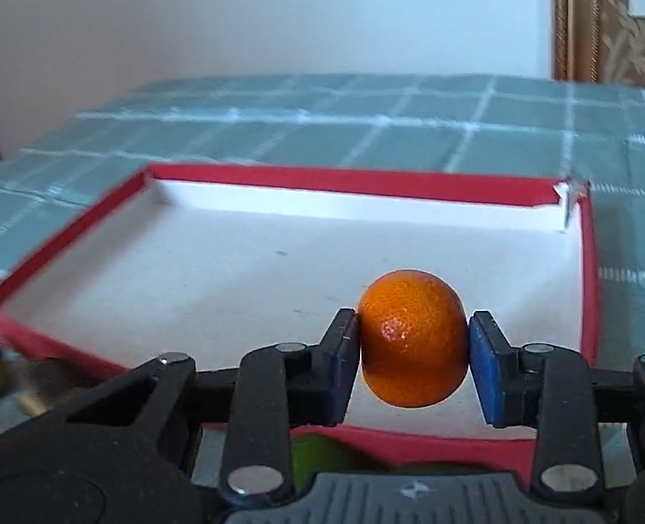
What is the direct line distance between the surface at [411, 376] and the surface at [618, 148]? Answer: 14.6 in.
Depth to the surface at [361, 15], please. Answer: 32.5 in.
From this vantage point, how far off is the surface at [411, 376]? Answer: 4.7 in.
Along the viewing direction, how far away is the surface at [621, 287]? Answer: 10.1 in.
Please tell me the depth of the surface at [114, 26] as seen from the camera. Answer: 35.5 in.
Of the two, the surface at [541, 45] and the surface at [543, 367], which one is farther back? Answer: The surface at [541, 45].
